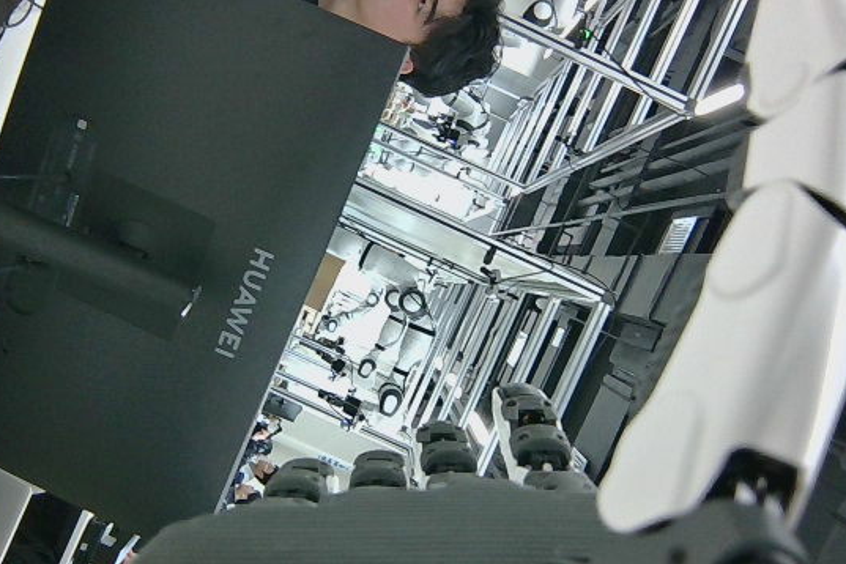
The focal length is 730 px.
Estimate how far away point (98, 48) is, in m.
0.651
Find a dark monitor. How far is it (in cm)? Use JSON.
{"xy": [197, 109], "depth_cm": 64.6}
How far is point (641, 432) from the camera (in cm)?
9.3
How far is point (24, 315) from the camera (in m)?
0.690
